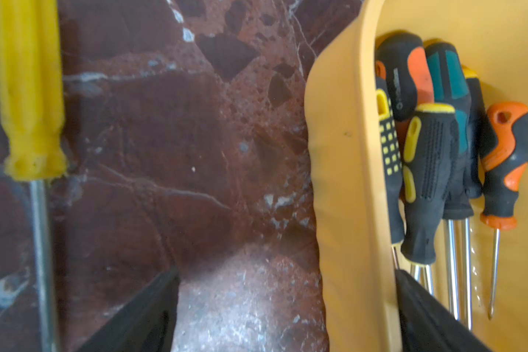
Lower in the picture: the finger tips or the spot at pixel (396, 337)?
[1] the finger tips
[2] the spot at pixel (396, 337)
[2] the spot at pixel (396, 337)
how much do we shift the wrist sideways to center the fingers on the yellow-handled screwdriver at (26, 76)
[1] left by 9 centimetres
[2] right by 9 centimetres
[1] left by 9 centimetres
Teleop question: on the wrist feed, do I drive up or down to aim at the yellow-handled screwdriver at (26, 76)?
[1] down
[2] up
[2] up
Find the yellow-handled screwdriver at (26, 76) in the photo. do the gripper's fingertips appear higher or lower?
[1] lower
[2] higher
[1] lower
